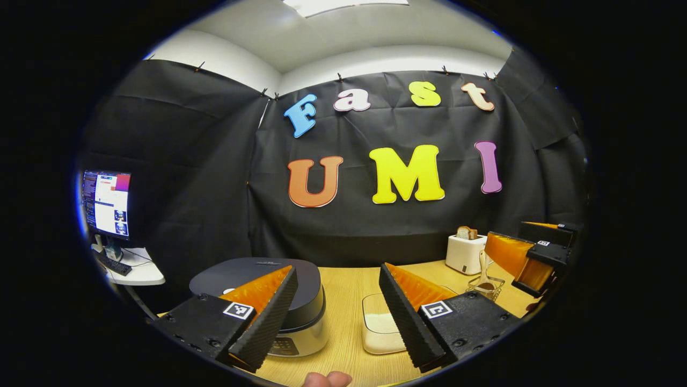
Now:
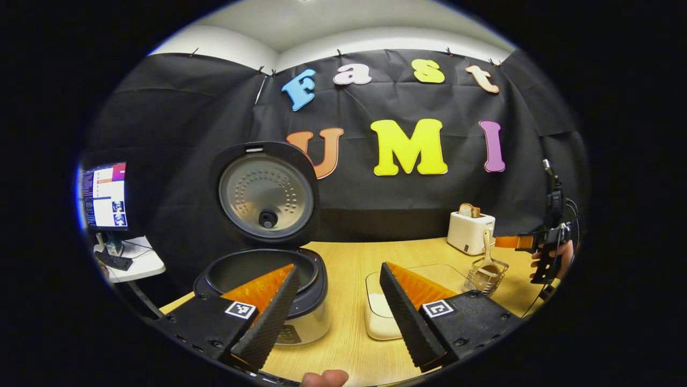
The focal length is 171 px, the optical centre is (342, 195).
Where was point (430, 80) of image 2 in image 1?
[427, 103]
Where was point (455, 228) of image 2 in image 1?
[453, 251]
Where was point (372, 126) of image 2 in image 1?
[371, 154]
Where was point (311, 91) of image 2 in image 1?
[312, 117]
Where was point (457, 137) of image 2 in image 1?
[453, 161]
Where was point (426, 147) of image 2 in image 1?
[423, 174]
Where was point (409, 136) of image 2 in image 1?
[406, 164]
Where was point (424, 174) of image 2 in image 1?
[421, 200]
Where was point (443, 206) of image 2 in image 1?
[440, 230]
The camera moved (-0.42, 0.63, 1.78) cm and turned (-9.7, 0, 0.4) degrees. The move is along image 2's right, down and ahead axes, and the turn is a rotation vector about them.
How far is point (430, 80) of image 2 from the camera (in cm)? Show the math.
Same point in image 1: (427, 103)
Lens distortion: too large to triangulate
Depth by eye ≈ 58.9 cm
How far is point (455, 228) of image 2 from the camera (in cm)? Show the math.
Same point in image 1: (453, 251)
Lens distortion: too large to triangulate
Depth by eye ≈ 56.4 cm
